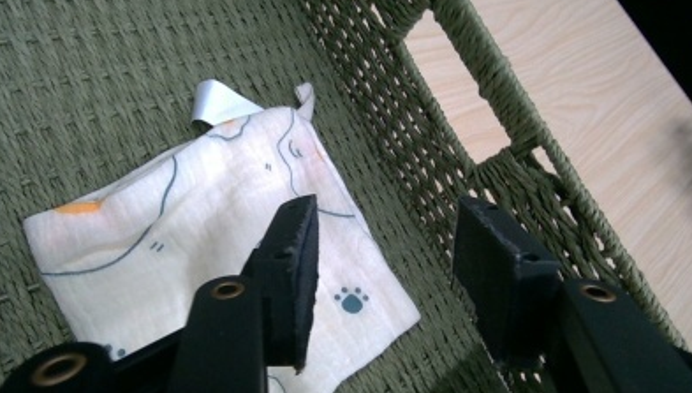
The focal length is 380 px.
**Does this frame include the cloth? True or false?**
True.

**Find the depth of the spot at pixel (106, 168).**
20.2 cm, roughly.

